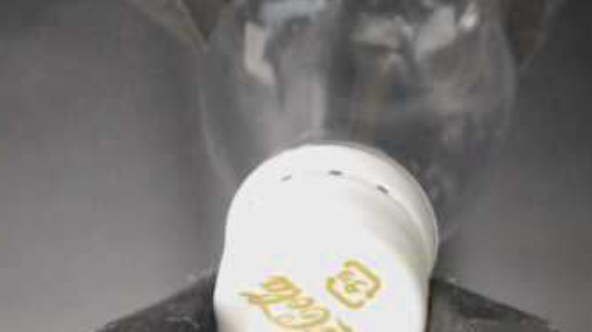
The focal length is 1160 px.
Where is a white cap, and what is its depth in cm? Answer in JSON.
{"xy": [324, 292], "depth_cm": 15.7}
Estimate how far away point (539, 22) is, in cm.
27.6
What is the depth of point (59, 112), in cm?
38.2
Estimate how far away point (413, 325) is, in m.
0.159
